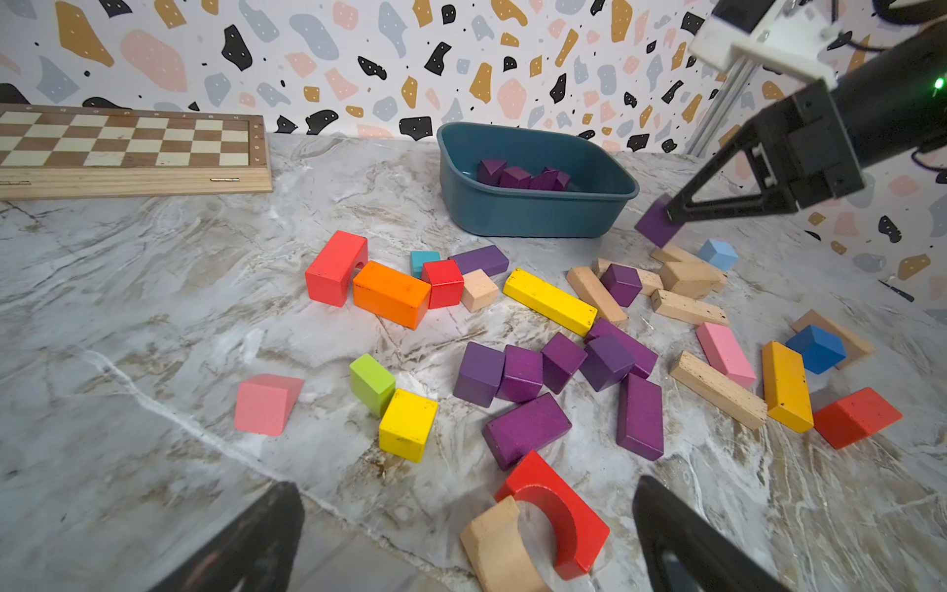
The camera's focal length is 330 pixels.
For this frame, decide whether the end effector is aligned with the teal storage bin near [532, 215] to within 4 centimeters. Nope
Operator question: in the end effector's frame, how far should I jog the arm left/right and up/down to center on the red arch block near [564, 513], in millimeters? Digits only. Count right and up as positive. 54, -95
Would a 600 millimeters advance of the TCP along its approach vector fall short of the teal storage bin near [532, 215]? Nope
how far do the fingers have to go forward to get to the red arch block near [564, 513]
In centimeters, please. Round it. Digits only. 6
